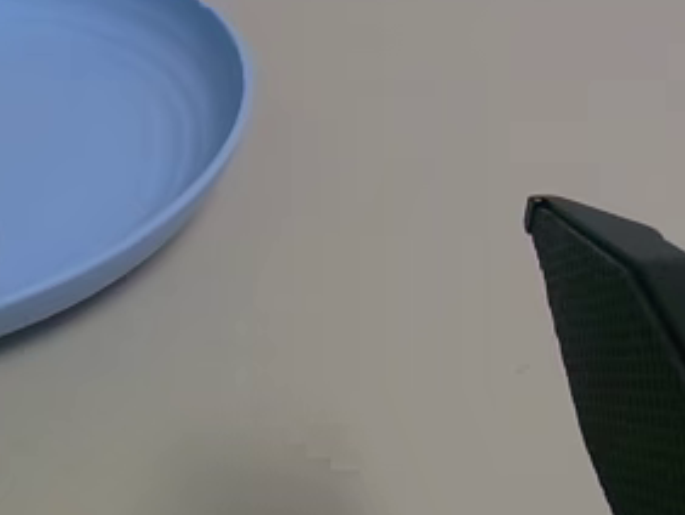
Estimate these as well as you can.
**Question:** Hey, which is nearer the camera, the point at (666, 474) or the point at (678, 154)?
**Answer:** The point at (666, 474).

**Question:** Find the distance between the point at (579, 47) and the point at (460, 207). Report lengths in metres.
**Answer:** 0.109 m.

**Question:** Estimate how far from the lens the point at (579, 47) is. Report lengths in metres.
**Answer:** 0.360 m.

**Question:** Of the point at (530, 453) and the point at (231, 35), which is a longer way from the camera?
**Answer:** The point at (231, 35).

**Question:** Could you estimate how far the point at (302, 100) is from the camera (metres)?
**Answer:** 0.321 m.

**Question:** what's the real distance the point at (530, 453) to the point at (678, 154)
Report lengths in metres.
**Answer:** 0.133 m.

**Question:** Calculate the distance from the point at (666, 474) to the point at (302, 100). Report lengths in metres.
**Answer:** 0.239 m.

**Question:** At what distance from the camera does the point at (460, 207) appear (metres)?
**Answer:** 0.286 m.

